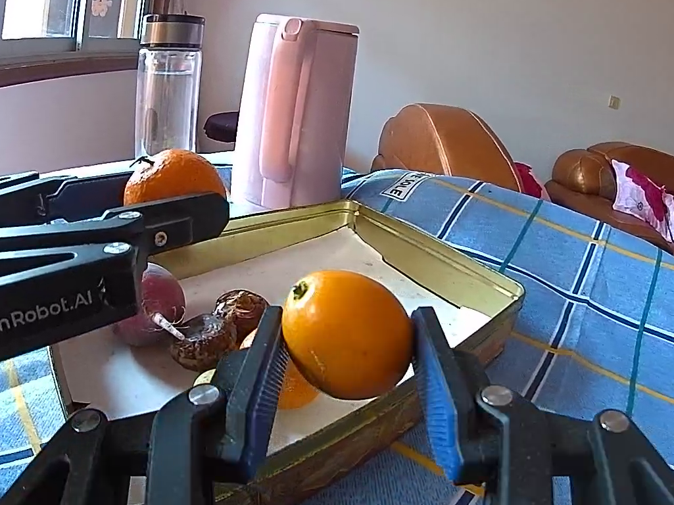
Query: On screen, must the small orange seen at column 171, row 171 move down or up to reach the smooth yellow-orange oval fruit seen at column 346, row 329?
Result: down
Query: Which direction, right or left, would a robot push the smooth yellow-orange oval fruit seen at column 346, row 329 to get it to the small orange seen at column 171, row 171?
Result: left
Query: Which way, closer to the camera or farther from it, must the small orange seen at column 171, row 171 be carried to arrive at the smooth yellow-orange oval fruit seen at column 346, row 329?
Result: closer
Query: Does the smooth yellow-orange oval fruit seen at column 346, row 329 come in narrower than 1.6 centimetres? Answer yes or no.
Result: no
